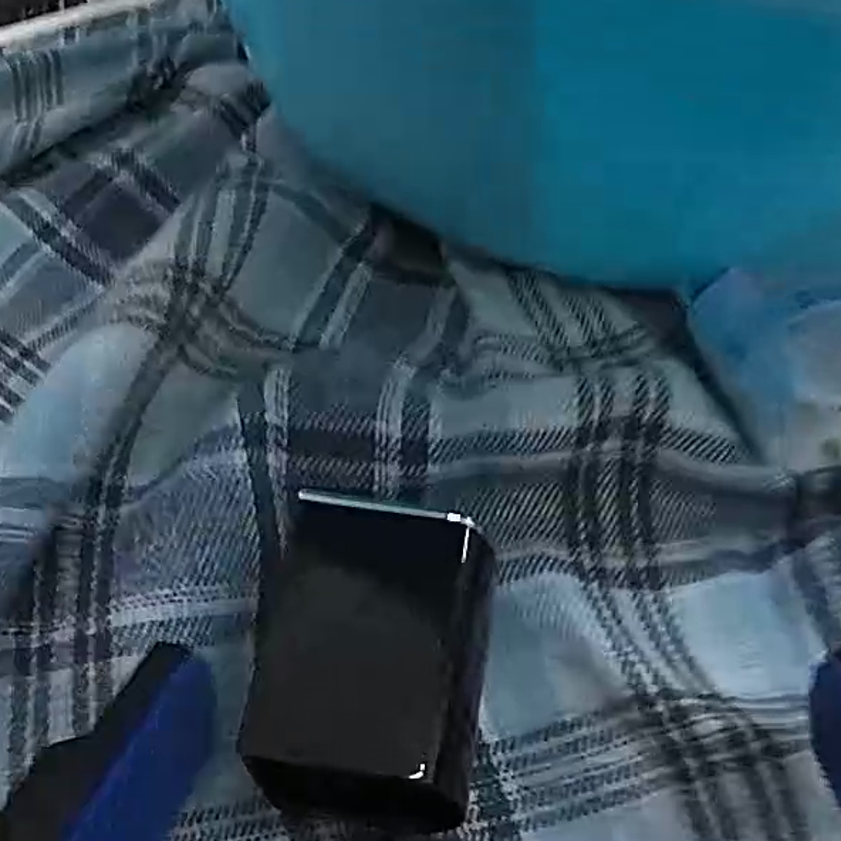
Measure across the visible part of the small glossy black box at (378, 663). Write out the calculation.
Actual span ~ 3.1 cm
Opposite edges: (255, 644), (482, 679)
Span in the image = sqrt((482 - 255)**2 + (679 - 644)**2) = 230 px
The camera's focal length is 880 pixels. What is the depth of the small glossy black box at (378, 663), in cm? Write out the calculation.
Distance from the camera = focal length * actual span / span in the image = 880 * 3.1 / 230 = 11.9 cm
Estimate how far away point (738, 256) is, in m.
0.170
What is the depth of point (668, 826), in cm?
12.3
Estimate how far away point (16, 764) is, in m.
0.103
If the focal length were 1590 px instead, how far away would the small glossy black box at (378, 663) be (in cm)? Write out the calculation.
Distance from the camera = focal length * actual span / span in the image = 1590 * 3.1 / 230 = 21.4 cm
